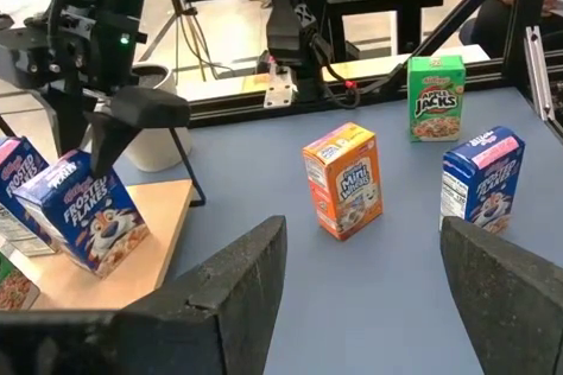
In the photo, the green cereal box located at x=436, y=72 is found to the right of the gripper.
In the photo, the blue box located at x=484, y=161 is found to the right of the gripper.
The distance separating the orange cereal box located at x=341, y=157 from the fingertips is 288 millimetres.
